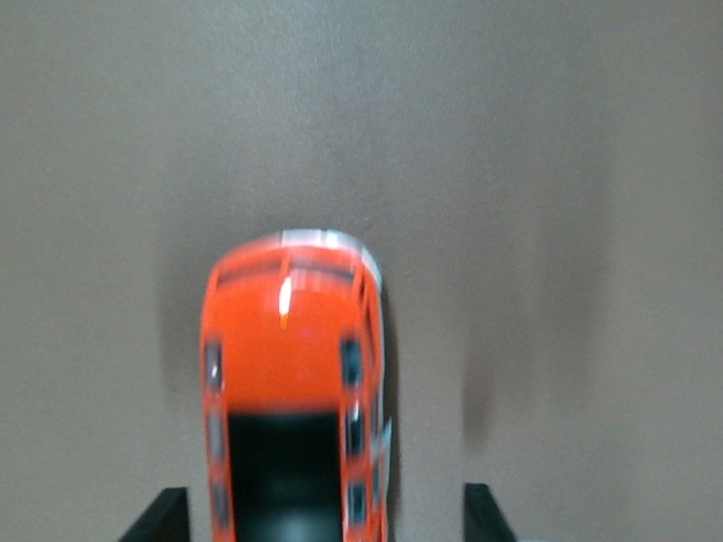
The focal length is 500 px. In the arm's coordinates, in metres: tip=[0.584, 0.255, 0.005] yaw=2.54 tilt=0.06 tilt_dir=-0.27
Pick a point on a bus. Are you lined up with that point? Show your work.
Bus: pixel (290, 422)
Spot straight below the gripper: (328, 498)
Error right in the image: about -0.007 m
Error up in the image: about 0.034 m
Image right, in the arm's axes = (cos(yaw), sin(yaw)) = (cos(2.54), sin(2.54)) = (-0.824, 0.566)
Image up, in the arm's axes = (-sin(yaw), cos(yaw)) = (-0.566, -0.824)
Move = error right * image right + error up * image up = -0.007 * (-0.824, 0.566) + 0.034 * (-0.566, -0.824) = (-0.013, -0.032) m
New position = tip + move = (0.584, 0.255) + (-0.013, -0.032) = (0.571, 0.223) m
Distance to move = sqrt((-0.013)^2 + (-0.032)^2) = 0.035 m
Lined up (within 0.02 m)? 0.035 >= 0.02, so no
